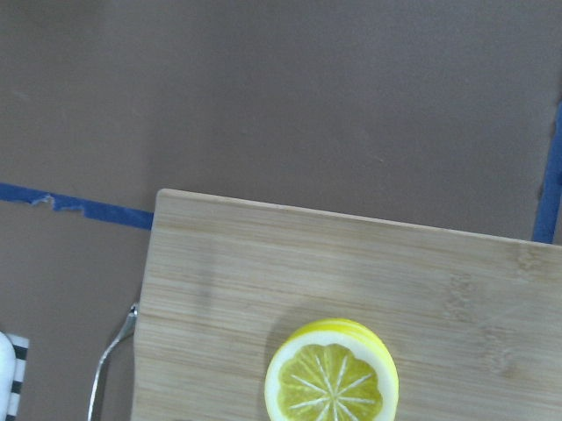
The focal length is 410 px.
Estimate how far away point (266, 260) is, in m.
0.20
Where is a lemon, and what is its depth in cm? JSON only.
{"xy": [332, 373], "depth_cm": 18.1}
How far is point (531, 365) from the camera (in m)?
0.19
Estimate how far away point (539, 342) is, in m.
0.19
